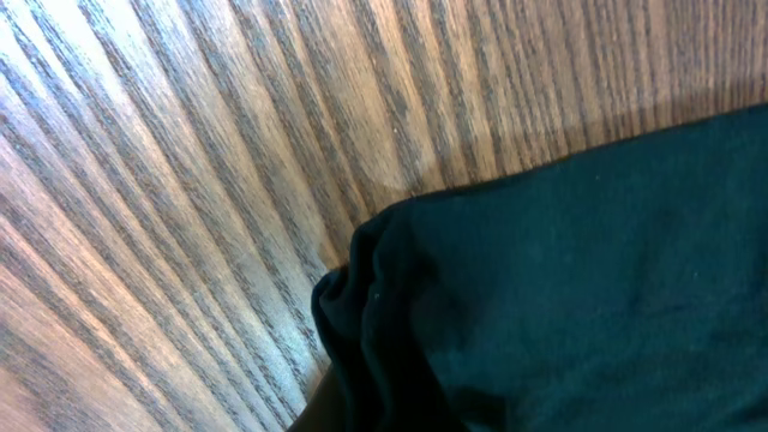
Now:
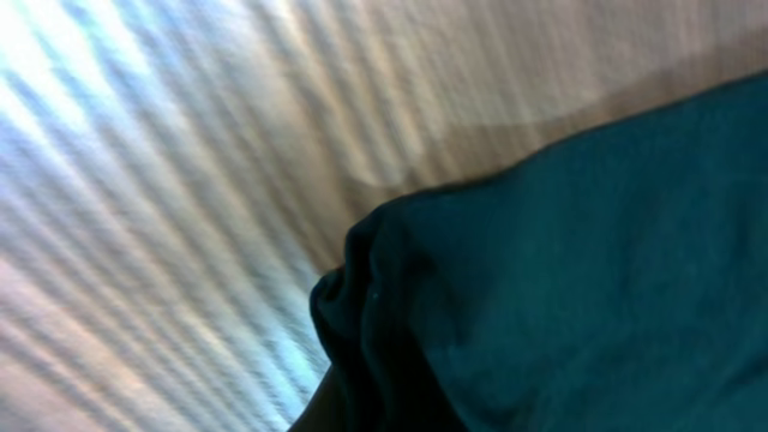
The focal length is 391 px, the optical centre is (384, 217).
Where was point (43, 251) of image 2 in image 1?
[104, 218]
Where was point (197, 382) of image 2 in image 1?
[231, 362]
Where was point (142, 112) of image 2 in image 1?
[221, 89]
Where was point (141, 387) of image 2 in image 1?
[176, 361]
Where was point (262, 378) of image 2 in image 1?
[294, 365]
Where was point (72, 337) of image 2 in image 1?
[118, 305]
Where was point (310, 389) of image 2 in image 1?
hidden
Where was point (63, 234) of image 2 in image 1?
[125, 203]
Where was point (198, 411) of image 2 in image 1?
[227, 390]
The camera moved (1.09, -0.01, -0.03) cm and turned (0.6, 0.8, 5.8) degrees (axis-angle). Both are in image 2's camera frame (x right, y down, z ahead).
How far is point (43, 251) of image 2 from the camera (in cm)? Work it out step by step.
Same point in image 1: (104, 218)
Lens distortion: small
With the camera's turn undone = (104, 218) rotated by (-0.6, -0.8, -5.8) degrees = (97, 251)
Shift in x = 97 - 43 = 54 px
Pixels from centre = 97 - 384 = -287 px
Depth = (focal length * move right - pixels from centre * move ahead) / shift = (391 * 1.09 - (-287) * (-0.03)) / 54 = (426.19 - 8.61) / 54 = 417.58 / 54 = 7.7 cm
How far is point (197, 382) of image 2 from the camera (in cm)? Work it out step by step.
Same point in image 1: (231, 362)
Lens distortion: small
With the camera's turn undone = (231, 362) rotated by (-0.6, -0.8, -5.8) degrees = (240, 383)
Shift in x = 240 - 197 = 43 px
Pixels from centre = 240 - 384 = -144 px
Depth = (focal length * move right - pixels from centre * move ahead) / shift = (391 * 1.09 - (-144) * (-0.03)) / 43 = (426.19 - 4.32) / 43 = 421.87 / 43 = 9.8 cm
